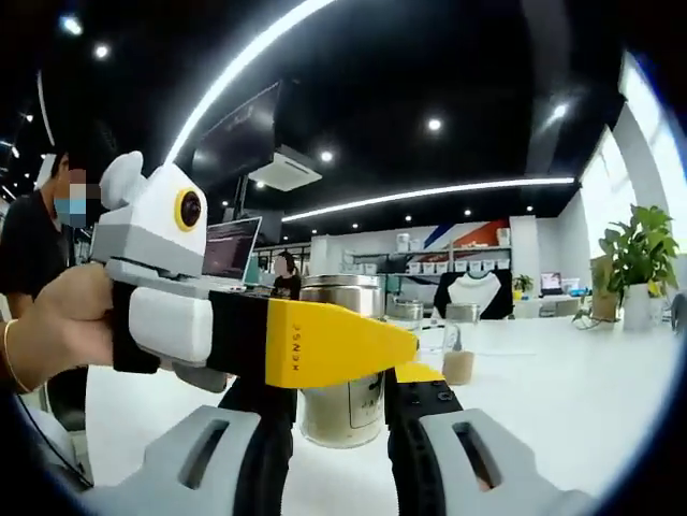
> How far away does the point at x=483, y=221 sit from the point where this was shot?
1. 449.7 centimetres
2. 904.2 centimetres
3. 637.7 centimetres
1
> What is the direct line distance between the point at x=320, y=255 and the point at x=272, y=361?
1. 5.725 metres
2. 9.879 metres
1
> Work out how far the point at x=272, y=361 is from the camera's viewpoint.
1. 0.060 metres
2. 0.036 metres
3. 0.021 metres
1
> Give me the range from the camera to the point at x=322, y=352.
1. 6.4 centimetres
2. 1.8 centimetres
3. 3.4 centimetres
1
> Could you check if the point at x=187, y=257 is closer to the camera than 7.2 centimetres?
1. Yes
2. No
2
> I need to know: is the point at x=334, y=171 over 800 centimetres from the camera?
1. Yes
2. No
2
